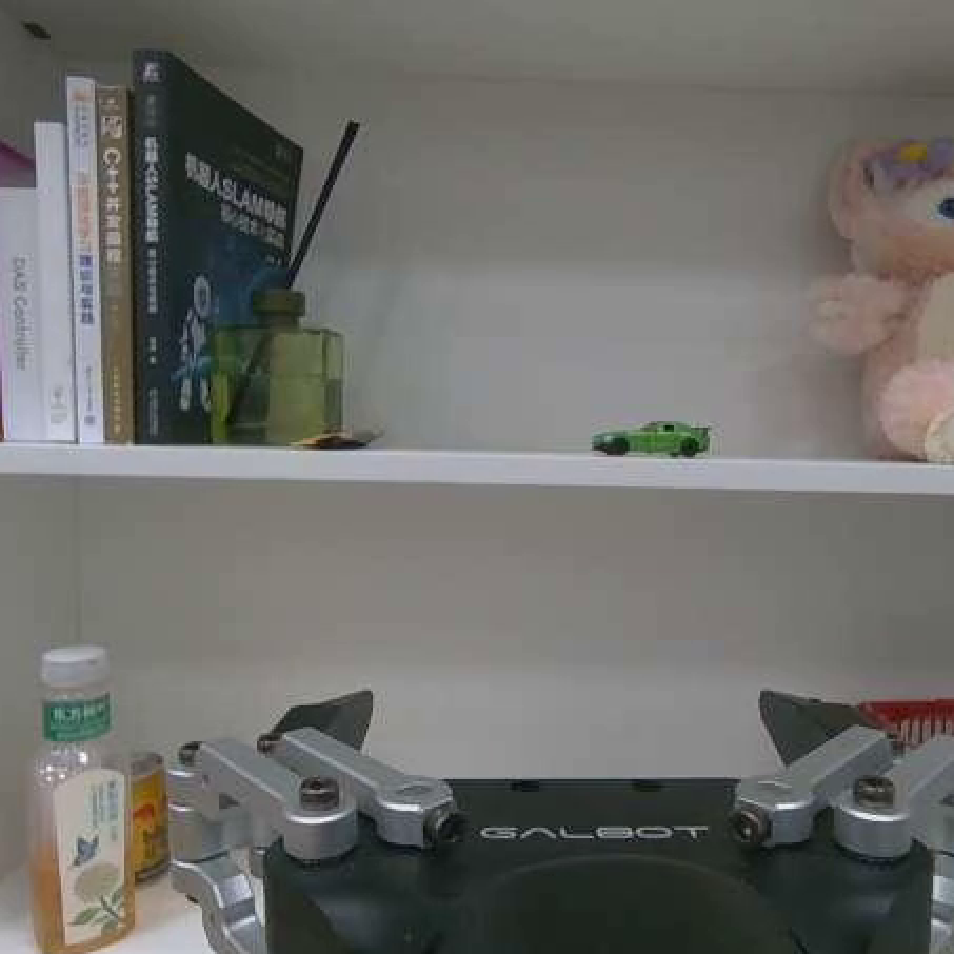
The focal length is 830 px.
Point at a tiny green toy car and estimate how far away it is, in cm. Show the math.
Pixel: (660, 436)
Edge pixels: (592, 439), (708, 439)
Size in the image = 708 - 592 = 116 px
Physical size ≈ 8.1 cm
Distance from the camera = focal length * physical size / size in the image = 830 * 8.1 / 116 = 58.0 cm
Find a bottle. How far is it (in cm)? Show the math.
Pixel: (81, 788)
Edge pixels: (71, 647), (85, 950)
Size in the image = sqrt((85 - 71)^2 + (950 - 647)^2) = 303 px
Physical size ≈ 20.6 cm
Distance from the camera = focal length * physical size / size in the image = 830 * 20.6 / 303 = 56.4 cm
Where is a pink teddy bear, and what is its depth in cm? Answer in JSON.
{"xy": [950, 325], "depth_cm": 63.6}
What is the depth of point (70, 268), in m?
0.548
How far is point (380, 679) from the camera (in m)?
0.771
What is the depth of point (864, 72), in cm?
68.8
